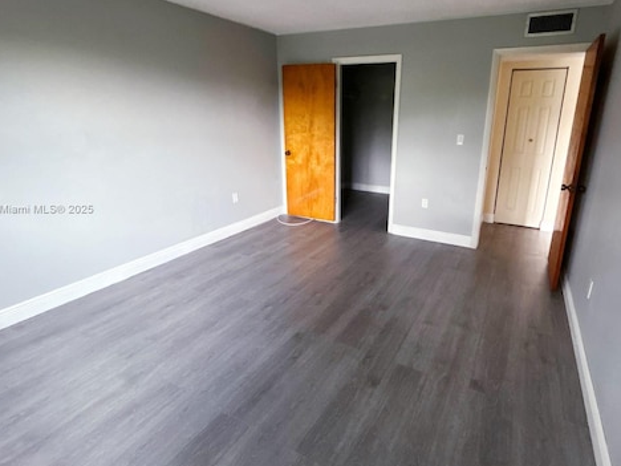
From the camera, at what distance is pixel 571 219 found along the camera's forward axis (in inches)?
106

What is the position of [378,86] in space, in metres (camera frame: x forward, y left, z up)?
(5.73, -1.24, 2.62)

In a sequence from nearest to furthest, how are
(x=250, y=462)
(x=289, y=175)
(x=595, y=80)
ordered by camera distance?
1. (x=250, y=462)
2. (x=595, y=80)
3. (x=289, y=175)

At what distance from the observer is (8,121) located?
2.40 m

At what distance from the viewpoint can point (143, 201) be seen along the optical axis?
3.28 meters

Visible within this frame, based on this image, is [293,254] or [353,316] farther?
[293,254]

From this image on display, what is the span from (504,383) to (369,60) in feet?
11.4

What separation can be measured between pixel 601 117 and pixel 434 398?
2.36 metres

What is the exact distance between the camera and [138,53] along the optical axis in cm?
295

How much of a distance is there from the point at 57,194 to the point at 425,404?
2890 mm

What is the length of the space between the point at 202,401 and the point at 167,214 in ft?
6.85

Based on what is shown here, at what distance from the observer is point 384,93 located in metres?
5.73

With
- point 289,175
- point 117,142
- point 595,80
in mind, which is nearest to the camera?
point 595,80

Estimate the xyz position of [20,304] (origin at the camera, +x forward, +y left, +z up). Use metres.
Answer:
(2.69, 2.03, -0.49)

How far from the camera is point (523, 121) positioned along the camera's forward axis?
12.9ft

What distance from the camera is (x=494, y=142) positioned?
4.16m

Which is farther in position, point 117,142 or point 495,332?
point 117,142

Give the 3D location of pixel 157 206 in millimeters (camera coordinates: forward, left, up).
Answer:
(3401, 1431, 274)

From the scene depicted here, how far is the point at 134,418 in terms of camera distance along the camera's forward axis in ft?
6.11

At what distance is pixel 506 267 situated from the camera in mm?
3230

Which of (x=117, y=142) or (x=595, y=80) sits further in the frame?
(x=117, y=142)

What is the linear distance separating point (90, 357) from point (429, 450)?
204 centimetres

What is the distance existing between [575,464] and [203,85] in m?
3.99
